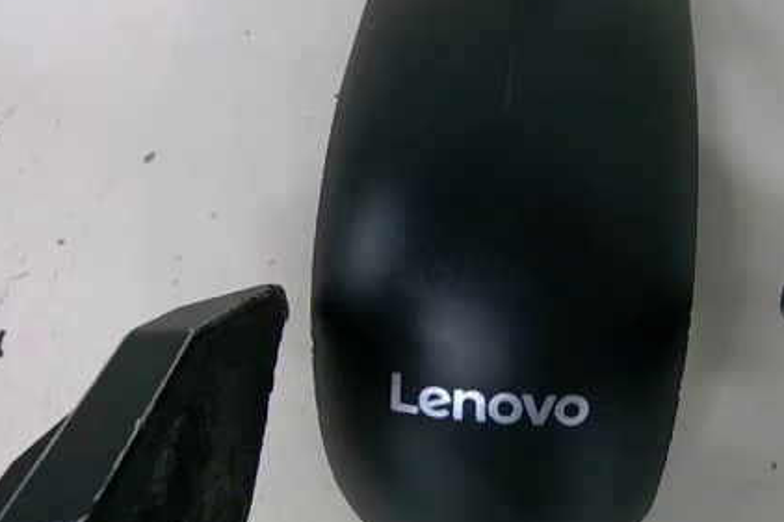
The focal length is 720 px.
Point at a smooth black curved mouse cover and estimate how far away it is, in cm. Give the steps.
Position in the image: (508, 225)
Edge pixels: (318, 229), (693, 256)
Span in the image = sqrt((693 - 318)^2 + (256 - 229)^2) = 376 px
Real span: about 5.5 cm
Distance from the camera = focal length * real span / span in the image = 720 * 5.5 / 376 = 10.5 cm
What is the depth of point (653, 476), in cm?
10.1
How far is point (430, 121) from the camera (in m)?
0.105
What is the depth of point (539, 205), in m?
0.098
